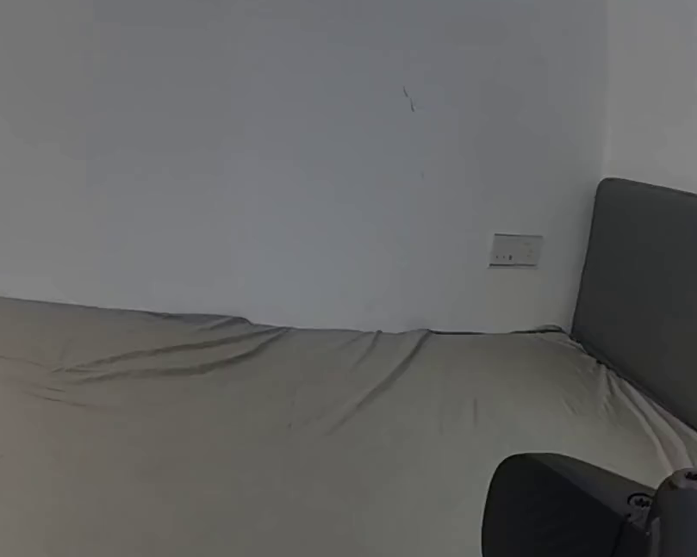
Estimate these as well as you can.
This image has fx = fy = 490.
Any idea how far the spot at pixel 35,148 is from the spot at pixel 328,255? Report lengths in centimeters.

approx. 86.2 cm

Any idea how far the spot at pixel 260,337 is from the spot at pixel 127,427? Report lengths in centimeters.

approx. 49.6 cm

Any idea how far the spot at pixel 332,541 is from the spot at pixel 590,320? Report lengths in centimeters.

approx. 111.7 cm

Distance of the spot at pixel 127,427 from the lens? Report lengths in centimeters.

approx. 79.7 cm

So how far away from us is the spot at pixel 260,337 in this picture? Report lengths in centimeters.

approx. 125.1 cm

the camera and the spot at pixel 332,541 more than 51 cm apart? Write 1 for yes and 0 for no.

1

